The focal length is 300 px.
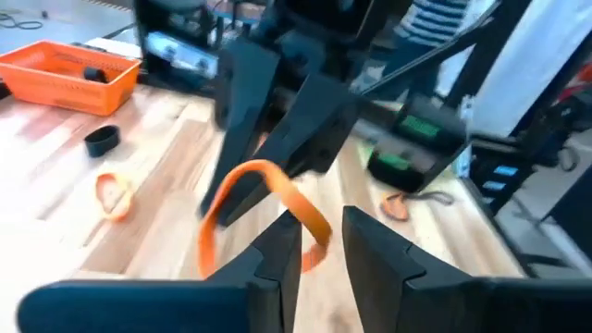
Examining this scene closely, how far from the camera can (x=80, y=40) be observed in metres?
2.81

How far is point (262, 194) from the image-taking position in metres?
0.13

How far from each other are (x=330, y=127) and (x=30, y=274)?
0.28 metres

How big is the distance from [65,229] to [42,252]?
2.7cm

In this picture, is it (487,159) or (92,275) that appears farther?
(487,159)

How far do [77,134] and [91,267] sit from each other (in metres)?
0.22

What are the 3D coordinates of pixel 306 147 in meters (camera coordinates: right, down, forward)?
(0.005, -0.011, 0.157)

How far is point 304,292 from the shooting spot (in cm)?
28.7

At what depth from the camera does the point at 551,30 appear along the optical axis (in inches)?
79.26

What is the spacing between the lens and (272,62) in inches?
5.46

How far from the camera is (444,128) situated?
14.8cm

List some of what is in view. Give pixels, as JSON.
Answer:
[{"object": "thin floppy orange rubber band", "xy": [269, 208]}]

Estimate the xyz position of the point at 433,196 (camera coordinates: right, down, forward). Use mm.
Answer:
(212, 43, 467)

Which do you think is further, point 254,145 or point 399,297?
point 254,145

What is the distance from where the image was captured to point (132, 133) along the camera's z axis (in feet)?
1.40

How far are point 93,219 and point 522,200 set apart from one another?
103.04 inches

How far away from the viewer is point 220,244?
31.0 cm

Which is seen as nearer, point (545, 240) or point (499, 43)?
point (499, 43)
